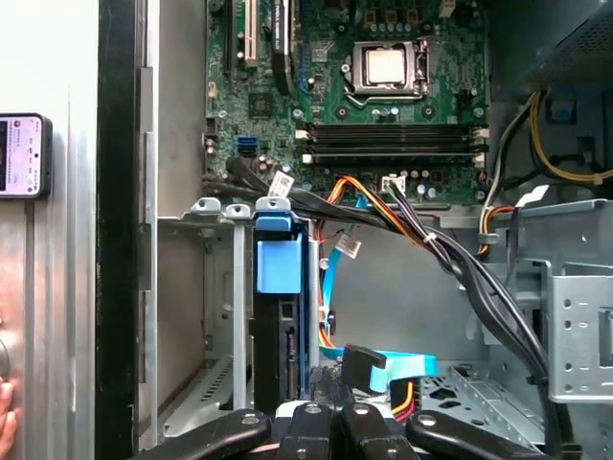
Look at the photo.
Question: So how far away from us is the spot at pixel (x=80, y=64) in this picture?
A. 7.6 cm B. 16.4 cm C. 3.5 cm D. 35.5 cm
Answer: D. 35.5 cm

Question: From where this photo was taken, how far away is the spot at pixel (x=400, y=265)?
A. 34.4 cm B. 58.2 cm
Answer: A. 34.4 cm

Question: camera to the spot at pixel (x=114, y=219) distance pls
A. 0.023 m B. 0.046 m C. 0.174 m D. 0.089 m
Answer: C. 0.174 m

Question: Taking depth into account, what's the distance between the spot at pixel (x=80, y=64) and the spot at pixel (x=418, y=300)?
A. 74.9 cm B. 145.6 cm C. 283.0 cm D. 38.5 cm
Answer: D. 38.5 cm

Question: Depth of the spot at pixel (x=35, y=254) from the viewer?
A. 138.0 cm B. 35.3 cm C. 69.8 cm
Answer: B. 35.3 cm

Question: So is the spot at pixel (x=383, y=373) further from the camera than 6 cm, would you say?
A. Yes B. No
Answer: A. Yes

